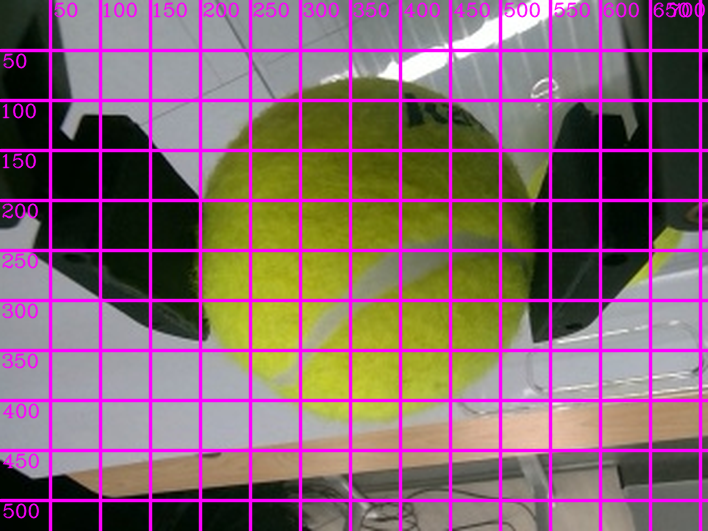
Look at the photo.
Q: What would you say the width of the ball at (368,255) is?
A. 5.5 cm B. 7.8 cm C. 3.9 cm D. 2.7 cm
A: A.
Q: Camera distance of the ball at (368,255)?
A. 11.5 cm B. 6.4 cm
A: B.
